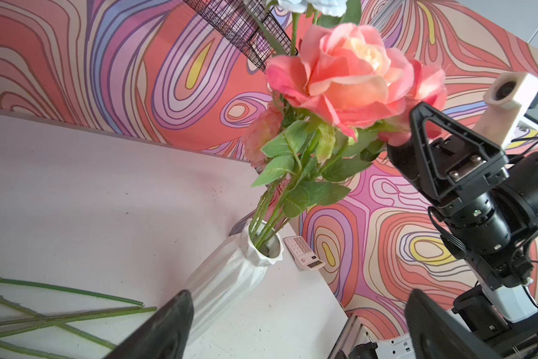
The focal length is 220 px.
The side-to-side move that centers the gripper on the green stem seen at (101, 295) is 0.300 m left.
For the fingertips to be even with the green stem seen at (101, 295), the arm must advance 0.166 m.
The along-axis distance from the fingertips to the white vase seen at (233, 268) works out to 0.154 m.
Relative to the end effector, the white vase seen at (233, 268) falls on the left.
